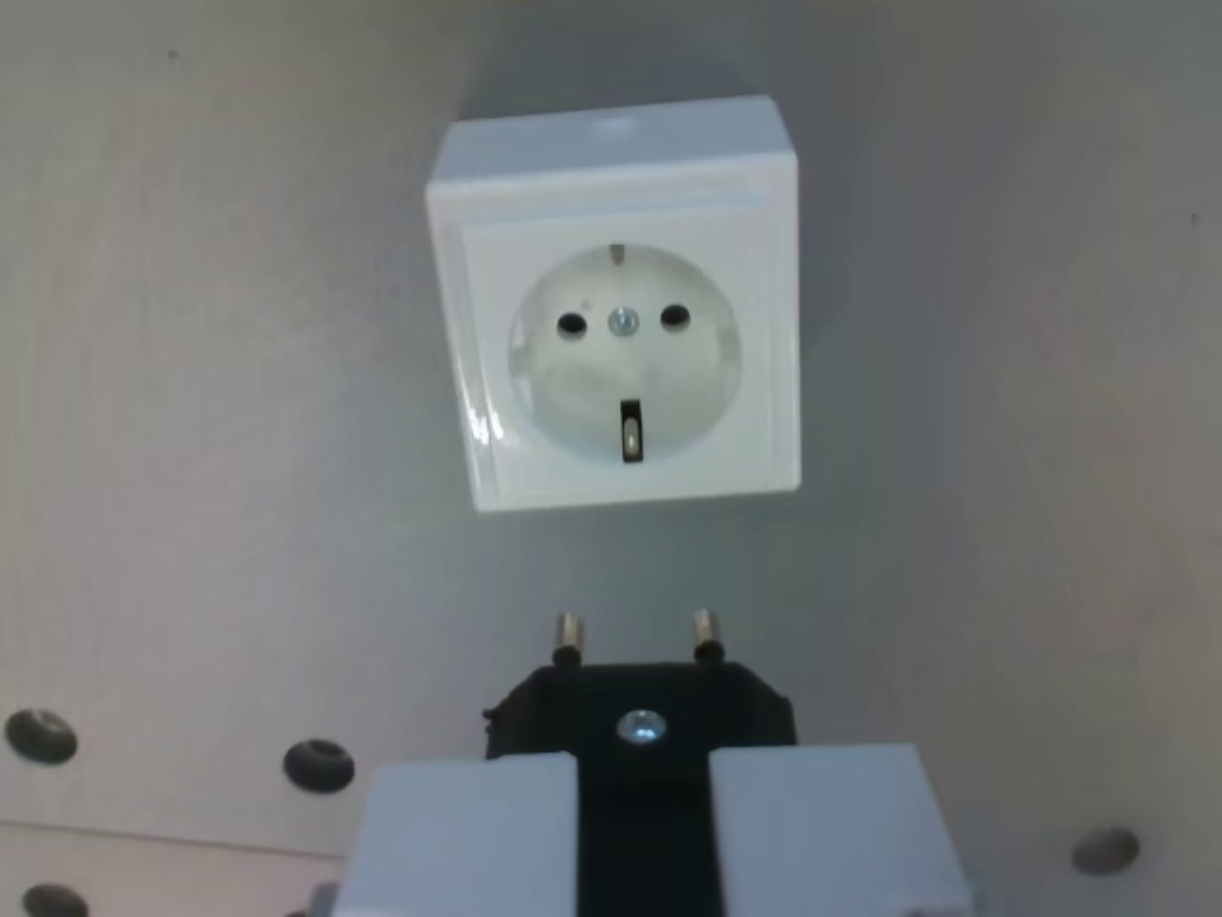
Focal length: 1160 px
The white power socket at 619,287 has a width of 0.059 m.
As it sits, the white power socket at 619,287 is 0.052 m tall.
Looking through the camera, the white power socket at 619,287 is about 0.206 m away.
